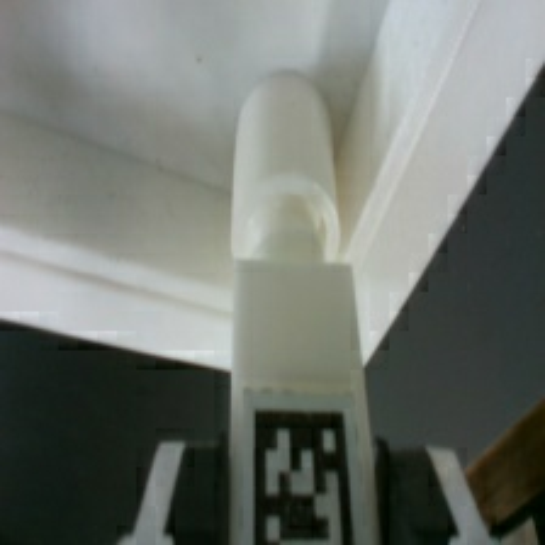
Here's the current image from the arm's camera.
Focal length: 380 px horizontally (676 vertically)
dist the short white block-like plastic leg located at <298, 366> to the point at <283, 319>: 6 mm
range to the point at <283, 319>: 81 mm
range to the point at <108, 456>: 261 mm
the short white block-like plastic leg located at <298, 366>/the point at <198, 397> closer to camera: the short white block-like plastic leg located at <298, 366>
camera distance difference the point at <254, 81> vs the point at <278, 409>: 48 mm
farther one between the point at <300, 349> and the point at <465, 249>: the point at <465, 249>
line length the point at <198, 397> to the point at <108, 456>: 80 mm
